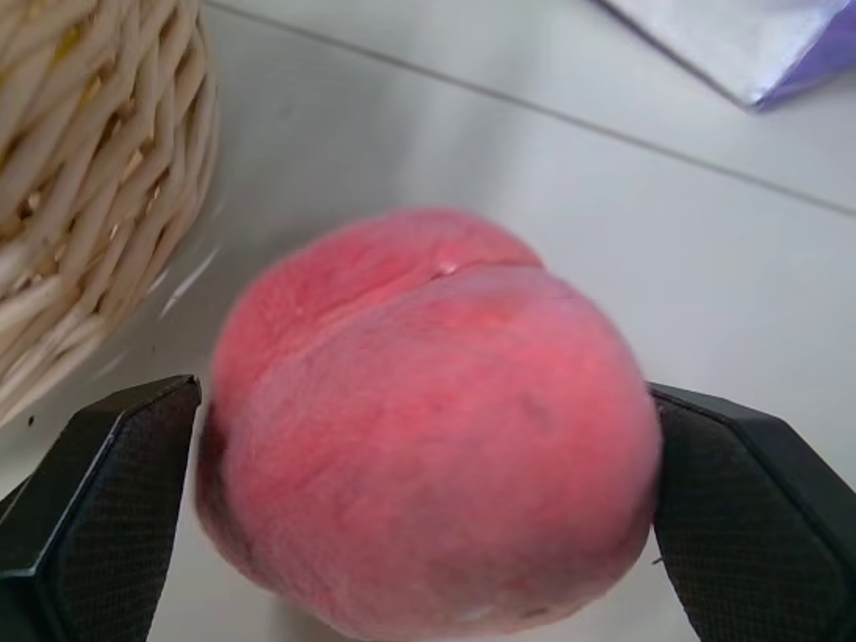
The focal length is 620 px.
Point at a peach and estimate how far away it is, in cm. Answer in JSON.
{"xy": [426, 421], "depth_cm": 7.0}
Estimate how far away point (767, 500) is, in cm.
6.6
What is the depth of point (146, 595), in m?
0.075
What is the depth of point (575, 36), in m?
0.221
